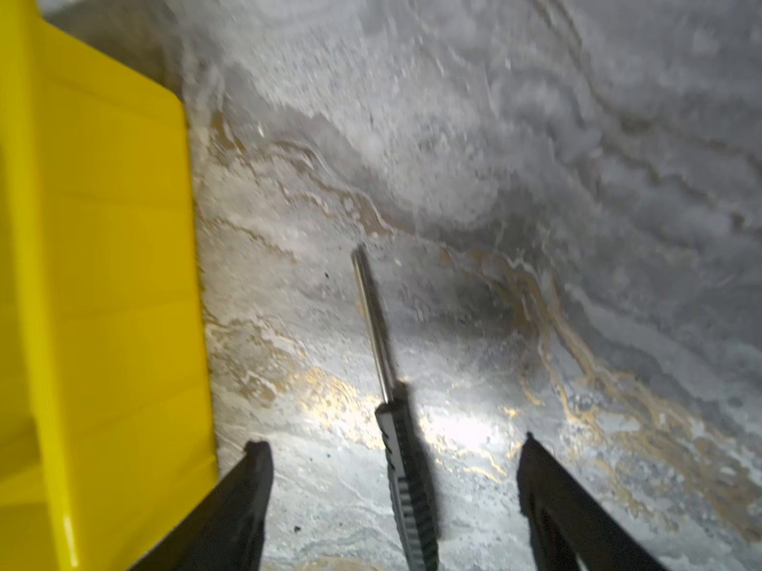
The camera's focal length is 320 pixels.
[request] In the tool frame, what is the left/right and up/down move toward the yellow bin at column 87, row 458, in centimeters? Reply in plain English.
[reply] The gripper should go 12.8 centimeters left and 3.0 centimeters down.
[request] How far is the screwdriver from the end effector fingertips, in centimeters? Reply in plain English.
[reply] Something like 5.7 centimeters.
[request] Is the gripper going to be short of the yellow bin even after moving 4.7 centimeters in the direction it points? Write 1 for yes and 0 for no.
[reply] 0
